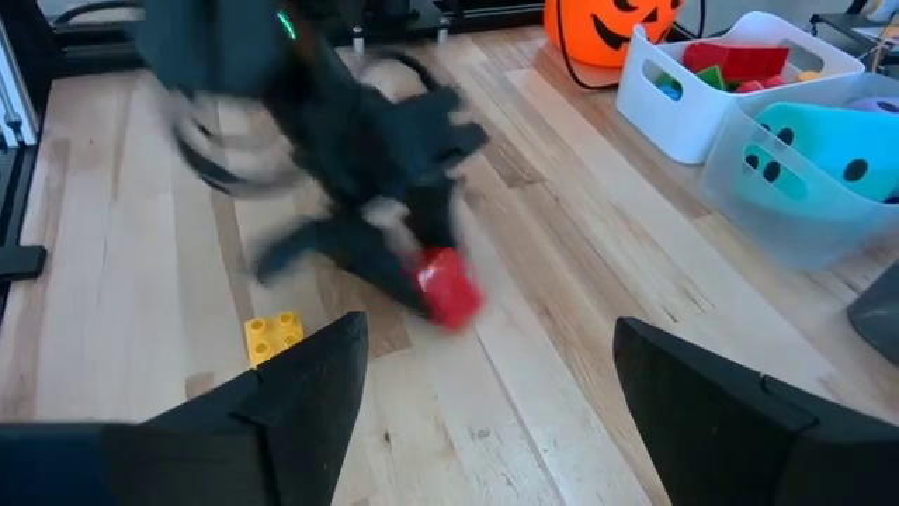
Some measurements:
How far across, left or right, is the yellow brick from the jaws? 11.5 centimetres left
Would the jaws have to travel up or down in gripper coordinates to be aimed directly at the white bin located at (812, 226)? down
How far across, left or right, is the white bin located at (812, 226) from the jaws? 25.9 centimetres right
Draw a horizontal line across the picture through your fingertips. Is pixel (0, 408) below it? yes
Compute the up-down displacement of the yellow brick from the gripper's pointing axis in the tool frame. 8.2 centimetres down
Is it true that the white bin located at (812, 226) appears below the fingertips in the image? no
